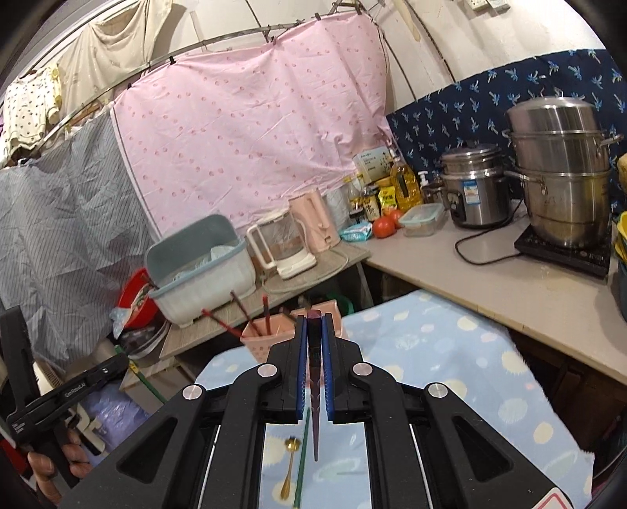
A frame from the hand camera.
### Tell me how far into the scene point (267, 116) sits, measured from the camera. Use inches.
About 36.9 inches.

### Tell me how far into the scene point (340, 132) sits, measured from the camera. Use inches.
About 42.9 inches.

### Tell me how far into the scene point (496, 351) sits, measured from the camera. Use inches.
About 12.7 inches.

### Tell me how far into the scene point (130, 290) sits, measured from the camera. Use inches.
About 35.5 inches.

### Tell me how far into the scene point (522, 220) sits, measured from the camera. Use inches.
About 23.3 inches.

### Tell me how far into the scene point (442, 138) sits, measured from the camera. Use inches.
About 35.0 inches.

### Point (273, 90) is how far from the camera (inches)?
About 36.3 inches.

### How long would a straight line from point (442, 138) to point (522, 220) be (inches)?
About 20.9 inches.

